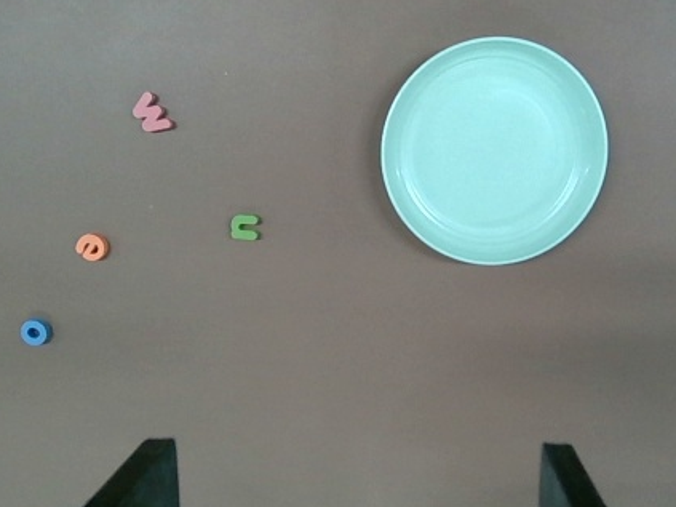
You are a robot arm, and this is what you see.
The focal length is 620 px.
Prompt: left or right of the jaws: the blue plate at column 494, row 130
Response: Right

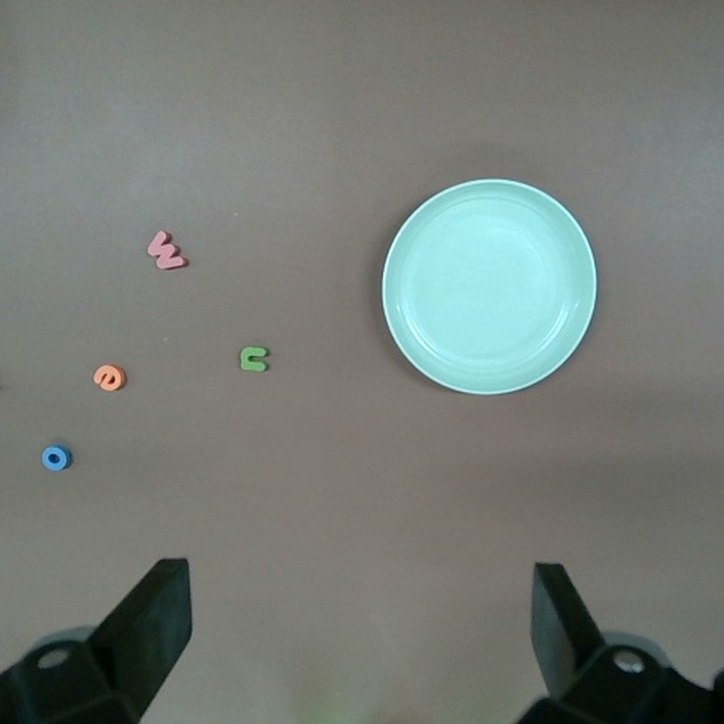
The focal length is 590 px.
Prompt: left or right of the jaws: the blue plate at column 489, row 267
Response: Right

